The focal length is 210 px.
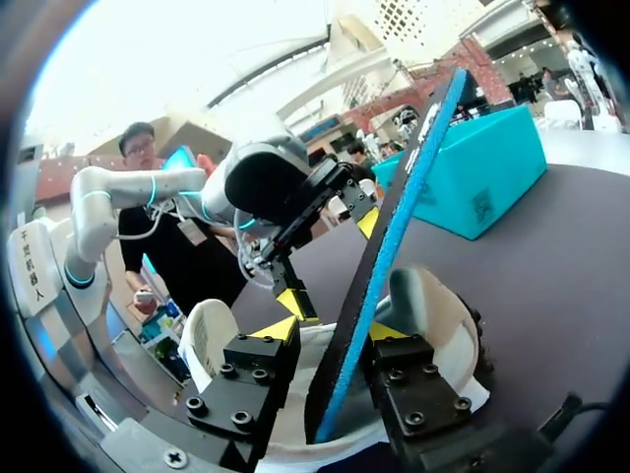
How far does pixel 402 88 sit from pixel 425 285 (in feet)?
22.512

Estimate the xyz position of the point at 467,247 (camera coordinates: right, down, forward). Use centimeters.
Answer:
(20.1, 0.8, 25.6)

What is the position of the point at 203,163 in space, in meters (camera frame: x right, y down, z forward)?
(-2.978, -1.862, 3.967)

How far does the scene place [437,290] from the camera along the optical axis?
98 mm

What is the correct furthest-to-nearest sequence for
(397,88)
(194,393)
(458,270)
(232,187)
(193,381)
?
1. (397,88)
2. (193,381)
3. (194,393)
4. (458,270)
5. (232,187)

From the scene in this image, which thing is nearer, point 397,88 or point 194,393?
point 194,393

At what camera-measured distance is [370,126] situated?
5.454 meters

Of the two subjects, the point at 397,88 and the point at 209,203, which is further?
the point at 397,88

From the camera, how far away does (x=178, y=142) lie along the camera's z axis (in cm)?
440.4

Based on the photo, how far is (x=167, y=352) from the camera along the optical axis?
1396 millimetres

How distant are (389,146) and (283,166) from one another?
5.719 metres

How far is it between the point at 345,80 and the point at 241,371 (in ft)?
24.970

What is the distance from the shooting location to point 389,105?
5.149 m

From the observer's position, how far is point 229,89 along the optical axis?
5.006 metres

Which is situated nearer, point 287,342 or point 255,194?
point 287,342

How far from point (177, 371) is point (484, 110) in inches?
319.43

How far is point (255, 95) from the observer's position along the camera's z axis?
5590 millimetres

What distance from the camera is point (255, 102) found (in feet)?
18.755

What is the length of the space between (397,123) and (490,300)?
582.7 centimetres

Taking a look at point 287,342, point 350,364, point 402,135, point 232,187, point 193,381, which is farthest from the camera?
point 402,135

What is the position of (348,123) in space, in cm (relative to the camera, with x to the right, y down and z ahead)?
(61.5, -380.6, 587.3)

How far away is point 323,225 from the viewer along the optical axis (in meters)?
2.445

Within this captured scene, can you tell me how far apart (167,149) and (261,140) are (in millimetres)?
6454
